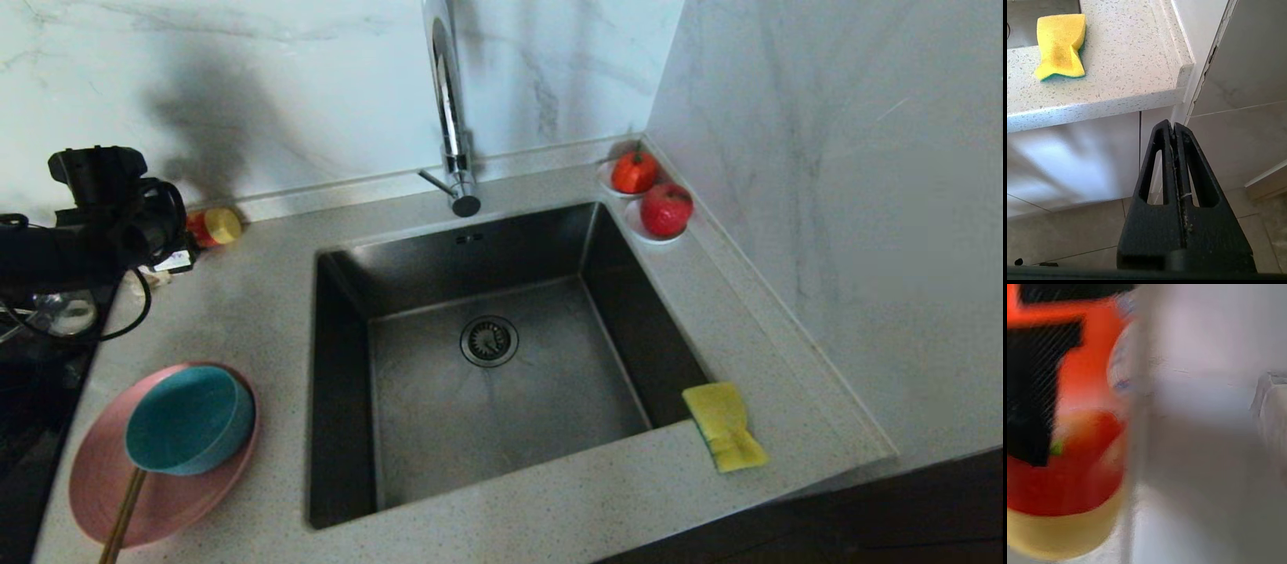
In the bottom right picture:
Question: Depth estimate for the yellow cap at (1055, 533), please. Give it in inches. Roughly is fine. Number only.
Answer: 5

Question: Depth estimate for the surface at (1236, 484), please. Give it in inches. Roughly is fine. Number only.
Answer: 7

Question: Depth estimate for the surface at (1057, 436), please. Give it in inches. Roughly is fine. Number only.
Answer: 5

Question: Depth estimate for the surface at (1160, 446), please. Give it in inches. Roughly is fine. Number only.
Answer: 7

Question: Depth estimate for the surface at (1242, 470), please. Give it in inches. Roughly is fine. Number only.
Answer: 6

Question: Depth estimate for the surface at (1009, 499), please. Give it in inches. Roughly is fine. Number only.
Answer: 5

